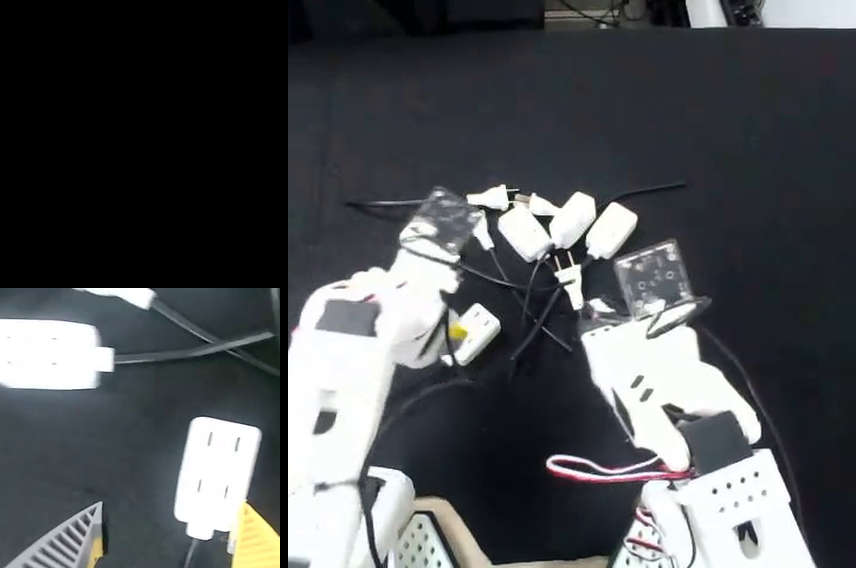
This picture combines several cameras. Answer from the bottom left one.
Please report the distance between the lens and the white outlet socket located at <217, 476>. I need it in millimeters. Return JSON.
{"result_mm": 150}
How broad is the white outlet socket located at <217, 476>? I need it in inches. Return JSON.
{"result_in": 1.2}
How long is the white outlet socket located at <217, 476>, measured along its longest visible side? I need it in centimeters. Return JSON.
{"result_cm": 5.7}
